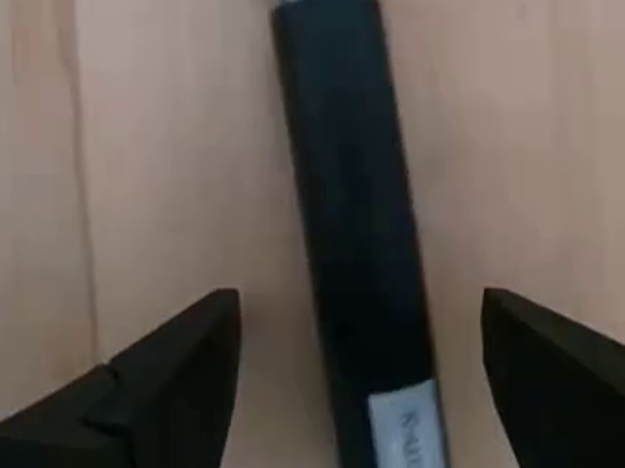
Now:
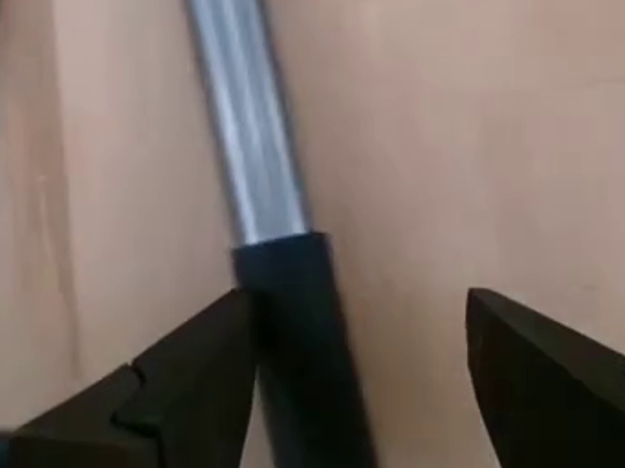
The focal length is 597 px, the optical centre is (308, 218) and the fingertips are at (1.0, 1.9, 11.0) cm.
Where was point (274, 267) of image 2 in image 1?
[323, 35]
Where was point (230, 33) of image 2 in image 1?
out of view
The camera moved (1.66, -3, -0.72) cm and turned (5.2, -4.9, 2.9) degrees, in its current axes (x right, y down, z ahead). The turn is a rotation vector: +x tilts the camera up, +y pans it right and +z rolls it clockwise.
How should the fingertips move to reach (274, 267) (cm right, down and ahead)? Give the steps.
In image 1: (323, 35)
Lens distortion: small
With the camera's turn undone = (323, 35) rotated by (-5.2, 4.9, -2.9) degrees = (366, 90)
Shift in y = 90 − 267 = -177 px
Pixels from centre = 90 − 218 = -128 px
Depth = (focal length × move down − pixels from centre × move ahead) / shift = (597 × (-3) − (-128) × (-0.72)) / (-177) = (-1791 − 92.16) / (-177) = -1883.16 / (-177) = 10.6 cm
Right of the camera = (x − centre x) × depth / focal length = (274 − 308) × 10.6 / 597 = -0.6 cm
Down from the camera = (y − centre y) × depth / focal length = (267 − 218) × 10.6 / 597 = 0.9 cm
From the fingertips = (right, down, depth) − fingertips = (-0.6, 0.9, 10.6) − (1.0, 1.9, 11.0) = (-1.6, -1.0, -0.4) cm
Between the fingers? maybe
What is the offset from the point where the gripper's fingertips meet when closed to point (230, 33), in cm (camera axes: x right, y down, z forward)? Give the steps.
In image 1: out of view, so can't triangulate
Depth by eye ≈ 11.7 cm
Right of the camera = (x − centre x) × depth / focal length = (230 − 308) × 11.7 / 597 = -1.5 cm
Down from the camera = (y − centre y) × depth / focal length = (33 − 218) × 11.7 / 597 = -3.6 cm
From the fingertips = (right, down, depth) − fingertips = (-1.5, -3.6, 11.7) − (1.0, 1.9, 11.0) = (-2.5, -5.5, 0.7) cm
Between the fingers? no
